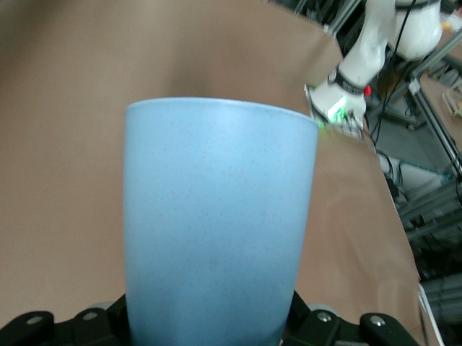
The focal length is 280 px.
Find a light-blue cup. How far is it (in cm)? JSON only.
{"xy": [219, 169], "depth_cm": 8.6}
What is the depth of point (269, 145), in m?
0.09
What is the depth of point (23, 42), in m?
0.66
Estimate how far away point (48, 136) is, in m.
0.56
